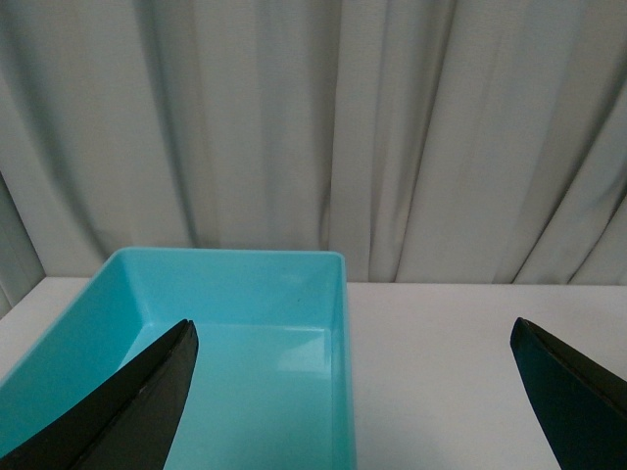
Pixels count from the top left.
How far back from the lens is point column 38, row 63?
392 millimetres.
How far does the camera sit from point column 407, row 304?
507 millimetres.
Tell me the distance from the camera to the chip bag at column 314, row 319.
The camera can't see the chip bag from here.
